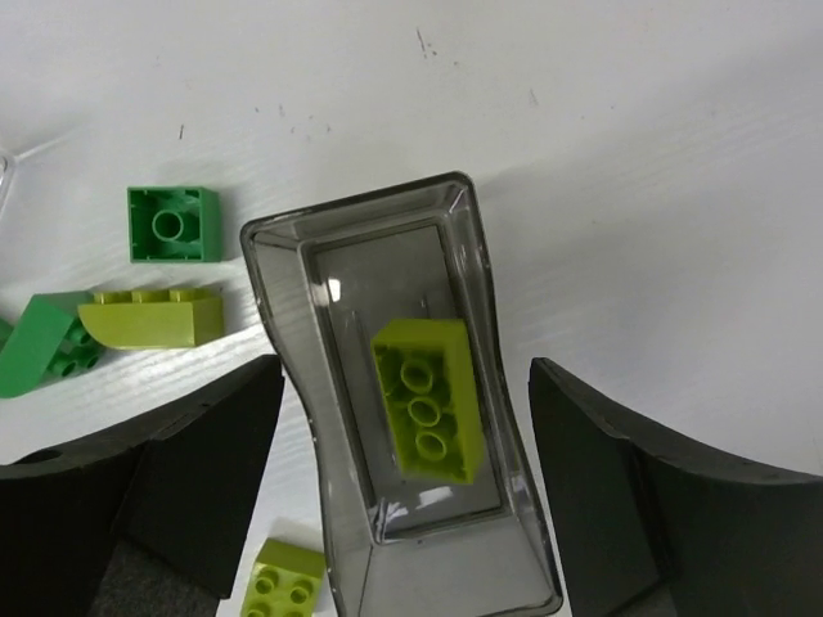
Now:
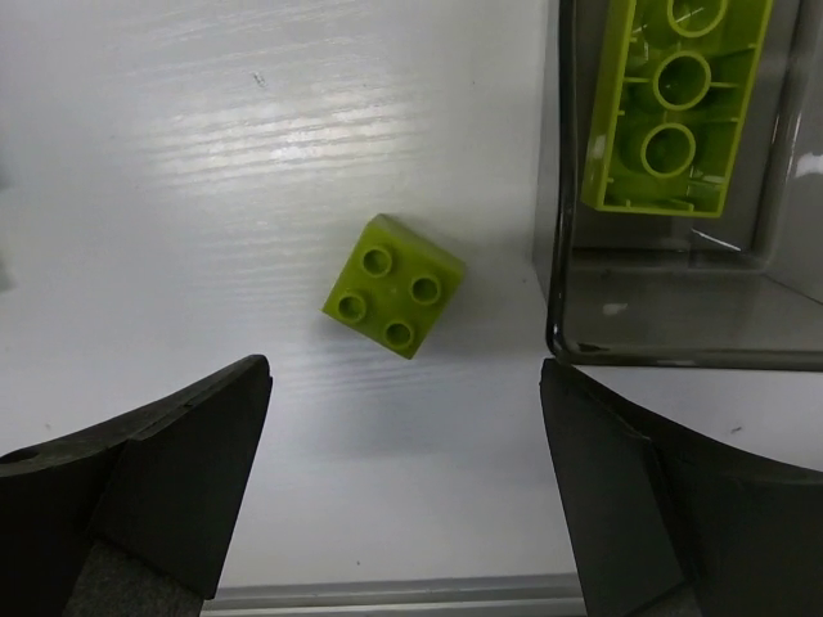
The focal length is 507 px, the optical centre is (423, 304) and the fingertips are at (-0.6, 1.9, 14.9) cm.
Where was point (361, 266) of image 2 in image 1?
[255, 591]
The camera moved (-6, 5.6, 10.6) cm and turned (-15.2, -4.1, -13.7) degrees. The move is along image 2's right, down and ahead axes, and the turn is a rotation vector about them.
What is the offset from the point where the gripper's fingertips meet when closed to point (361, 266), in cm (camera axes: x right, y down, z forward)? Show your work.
In image 1: (255, 591)
Lens distortion: small
Corrected for the turn = (255, 591) rotated by (15.2, 4.1, 13.7) degrees = (267, 393)
Parallax in y = 393 − 266 = 127 px
Pixels from centre = 393 − 304 = 89 px
Depth = (focal length × move down − pixels from centre × move ahead) ÷ parallax = (507 × 5.6 − 89 × 10.6) ÷ 127 = (2839.2 − 943.4) ÷ 127 = 1895.8 ÷ 127 = 14.9 cm
Right of the camera = (x − centre x) × depth ÷ focal length = (361 − 423) × 14.9 ÷ 507 = -1.8 cm
Down from the camera = (y − centre y) × depth ÷ focal length = (266 − 304) × 14.9 ÷ 507 = -1.1 cm
From the fingertips = (right, down, depth) − fingertips = (-1.8, -1.1, 14.9) − (-0.6, 1.9, 14.9) = (-1.2, -3.0, 0.0) cm
Between the fingers? no
